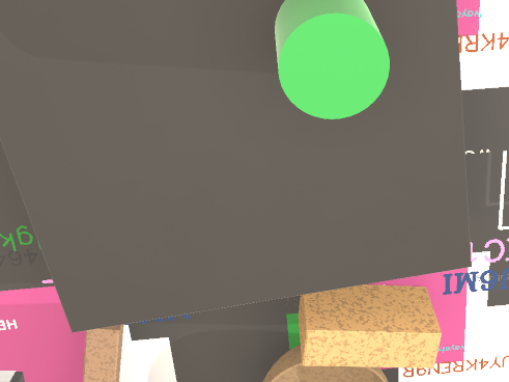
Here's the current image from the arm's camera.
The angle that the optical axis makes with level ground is 61°.
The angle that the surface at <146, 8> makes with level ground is 0°.
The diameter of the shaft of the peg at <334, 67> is 35 mm.
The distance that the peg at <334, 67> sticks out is 39 mm.
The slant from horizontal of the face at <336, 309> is 90°.
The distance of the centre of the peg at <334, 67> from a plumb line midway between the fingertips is 36 mm.
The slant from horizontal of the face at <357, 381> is 0°.
